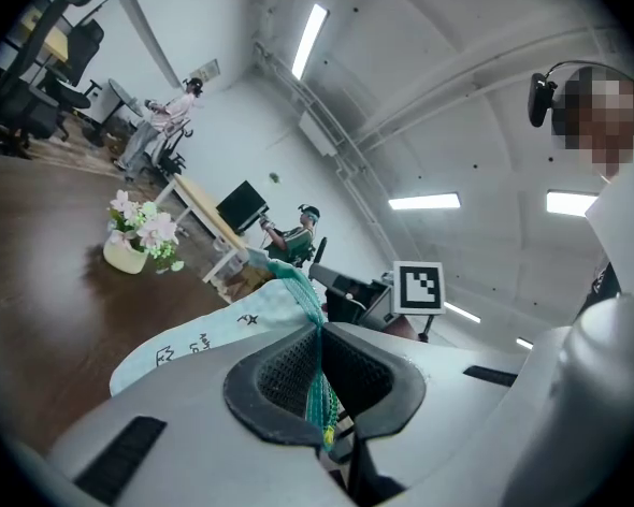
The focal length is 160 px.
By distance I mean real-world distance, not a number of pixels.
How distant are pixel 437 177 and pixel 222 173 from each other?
4080 millimetres

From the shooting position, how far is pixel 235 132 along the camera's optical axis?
265.0 centimetres

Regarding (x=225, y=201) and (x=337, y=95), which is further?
(x=337, y=95)

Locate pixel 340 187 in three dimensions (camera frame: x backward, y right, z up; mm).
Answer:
(-3576, 541, 1539)

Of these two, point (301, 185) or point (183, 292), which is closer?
point (183, 292)

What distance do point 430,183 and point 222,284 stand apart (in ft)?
12.783

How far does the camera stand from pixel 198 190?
152.1 cm

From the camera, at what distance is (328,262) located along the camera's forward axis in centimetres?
384.7

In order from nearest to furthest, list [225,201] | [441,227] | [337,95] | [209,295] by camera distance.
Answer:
[209,295] < [225,201] < [337,95] < [441,227]

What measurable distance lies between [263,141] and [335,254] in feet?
9.853

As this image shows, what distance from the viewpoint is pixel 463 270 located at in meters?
3.312

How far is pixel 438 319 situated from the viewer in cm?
440.2

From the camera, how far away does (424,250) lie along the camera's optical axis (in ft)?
13.772

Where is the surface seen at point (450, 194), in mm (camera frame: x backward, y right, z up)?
(-1557, 1616, 687)

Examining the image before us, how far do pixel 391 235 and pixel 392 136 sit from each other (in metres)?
2.446

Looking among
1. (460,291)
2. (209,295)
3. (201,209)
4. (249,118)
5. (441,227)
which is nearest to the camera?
(209,295)

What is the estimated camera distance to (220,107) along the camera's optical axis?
239.2 cm

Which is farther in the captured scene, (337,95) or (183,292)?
(337,95)

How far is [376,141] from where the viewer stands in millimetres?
2587

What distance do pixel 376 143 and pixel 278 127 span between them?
2086 millimetres

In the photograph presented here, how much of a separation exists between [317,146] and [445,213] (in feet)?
9.820

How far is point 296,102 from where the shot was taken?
107.16 inches

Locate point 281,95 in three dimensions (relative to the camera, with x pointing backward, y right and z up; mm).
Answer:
(-2683, -819, 3572)
